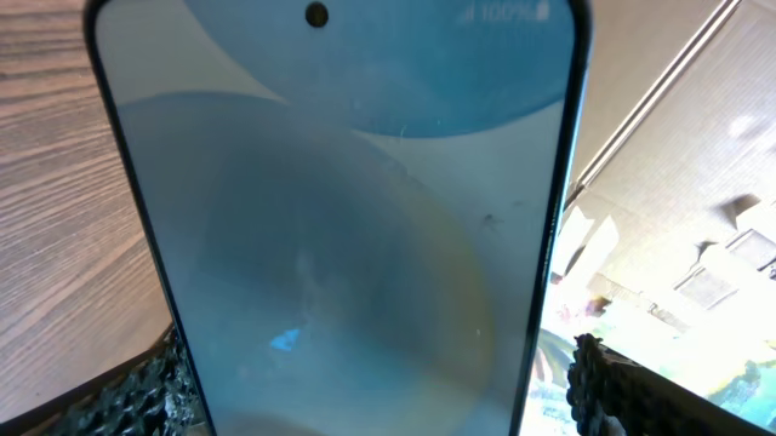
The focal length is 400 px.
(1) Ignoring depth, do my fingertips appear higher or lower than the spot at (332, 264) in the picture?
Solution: The fingertips are lower in the picture.
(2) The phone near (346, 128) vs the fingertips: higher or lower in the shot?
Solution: The phone near (346, 128) is higher in the shot.
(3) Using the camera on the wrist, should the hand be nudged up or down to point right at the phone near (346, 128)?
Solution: Up, in the camera frame.
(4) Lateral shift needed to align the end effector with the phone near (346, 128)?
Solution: Something like 0.6 cm left.
